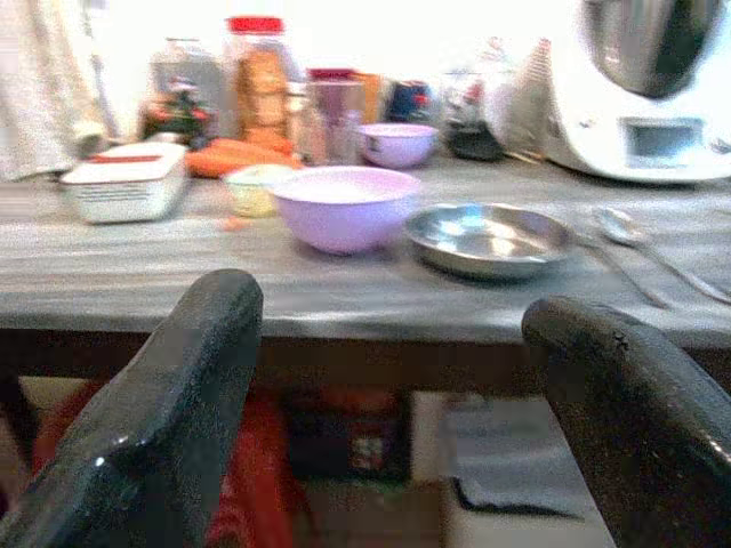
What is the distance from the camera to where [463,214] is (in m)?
0.48

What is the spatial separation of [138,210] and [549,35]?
2.262ft

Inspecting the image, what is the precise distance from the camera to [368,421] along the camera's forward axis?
102.1 cm

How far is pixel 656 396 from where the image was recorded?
0.214ft

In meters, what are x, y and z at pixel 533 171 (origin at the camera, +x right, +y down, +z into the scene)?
(0.275, -0.171, 0.783)

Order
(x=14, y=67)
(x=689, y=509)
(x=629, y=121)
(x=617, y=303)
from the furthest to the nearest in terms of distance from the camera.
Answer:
1. (x=14, y=67)
2. (x=629, y=121)
3. (x=617, y=303)
4. (x=689, y=509)

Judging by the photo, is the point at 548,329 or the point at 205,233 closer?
the point at 548,329

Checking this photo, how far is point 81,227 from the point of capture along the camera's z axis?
1.784 ft

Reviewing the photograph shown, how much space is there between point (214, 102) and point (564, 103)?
625 mm

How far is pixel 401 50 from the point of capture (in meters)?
0.92

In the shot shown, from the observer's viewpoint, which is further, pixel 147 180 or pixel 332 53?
pixel 332 53

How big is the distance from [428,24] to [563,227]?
64.3 cm

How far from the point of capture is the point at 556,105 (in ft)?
2.36

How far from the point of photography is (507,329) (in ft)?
1.12

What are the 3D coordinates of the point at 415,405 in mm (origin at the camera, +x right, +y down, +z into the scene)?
(90, 273, 951)

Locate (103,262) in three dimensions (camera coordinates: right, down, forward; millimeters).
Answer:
(-262, -11, 452)

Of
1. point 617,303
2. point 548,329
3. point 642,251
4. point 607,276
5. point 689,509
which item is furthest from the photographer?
point 642,251

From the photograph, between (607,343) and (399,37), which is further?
(399,37)

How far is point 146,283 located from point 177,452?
1.265 ft

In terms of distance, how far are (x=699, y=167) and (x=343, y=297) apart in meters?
0.60

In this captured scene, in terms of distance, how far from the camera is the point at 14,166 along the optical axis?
959mm

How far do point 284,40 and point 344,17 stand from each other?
0.12 meters

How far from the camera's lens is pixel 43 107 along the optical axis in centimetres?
91.4
